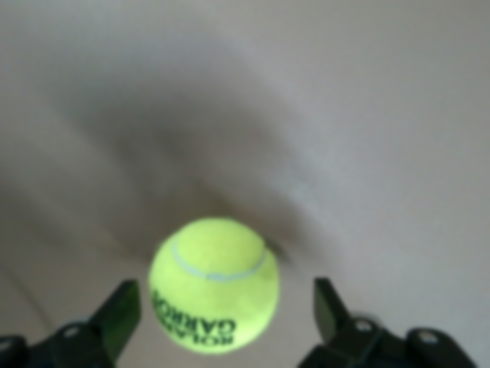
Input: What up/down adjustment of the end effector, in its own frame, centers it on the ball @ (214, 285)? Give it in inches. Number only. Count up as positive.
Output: 0.9
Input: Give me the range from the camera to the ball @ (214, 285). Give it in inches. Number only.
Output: 4.9
